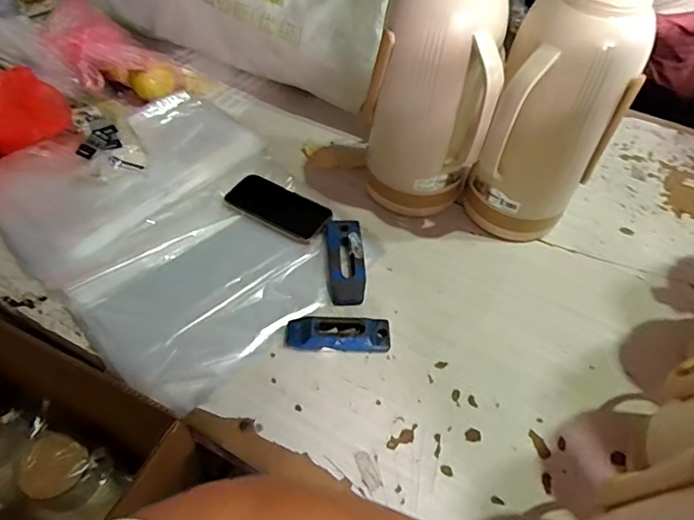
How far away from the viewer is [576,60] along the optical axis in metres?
0.576

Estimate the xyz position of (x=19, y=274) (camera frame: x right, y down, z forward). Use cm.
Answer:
(-45.7, 2.1, 70.5)

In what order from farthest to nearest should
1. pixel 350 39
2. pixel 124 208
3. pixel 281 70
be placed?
1. pixel 281 70
2. pixel 350 39
3. pixel 124 208

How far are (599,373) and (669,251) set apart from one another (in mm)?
282

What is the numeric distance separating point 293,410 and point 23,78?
64.7cm

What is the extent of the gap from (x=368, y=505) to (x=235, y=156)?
644 millimetres

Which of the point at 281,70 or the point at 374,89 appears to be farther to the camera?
the point at 281,70

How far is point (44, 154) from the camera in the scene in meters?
0.817

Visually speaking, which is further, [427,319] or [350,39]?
[350,39]

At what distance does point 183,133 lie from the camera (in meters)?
0.888

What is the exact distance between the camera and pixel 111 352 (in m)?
0.628

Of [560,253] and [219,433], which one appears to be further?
[560,253]

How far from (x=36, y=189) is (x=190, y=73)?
0.395 meters

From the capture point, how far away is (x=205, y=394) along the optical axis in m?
0.614

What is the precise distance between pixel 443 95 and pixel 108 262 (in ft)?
1.670

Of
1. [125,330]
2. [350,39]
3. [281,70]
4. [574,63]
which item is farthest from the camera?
[281,70]

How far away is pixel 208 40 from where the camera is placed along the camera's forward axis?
1.012 metres

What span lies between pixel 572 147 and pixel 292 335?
43.3 cm

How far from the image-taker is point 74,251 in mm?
713

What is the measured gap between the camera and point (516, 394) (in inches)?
25.07

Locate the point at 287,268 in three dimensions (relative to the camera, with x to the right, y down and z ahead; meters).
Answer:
(-0.086, 0.013, 0.724)

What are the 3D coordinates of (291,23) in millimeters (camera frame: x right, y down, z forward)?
(-93, -398, 854)

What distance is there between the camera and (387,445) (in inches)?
23.14
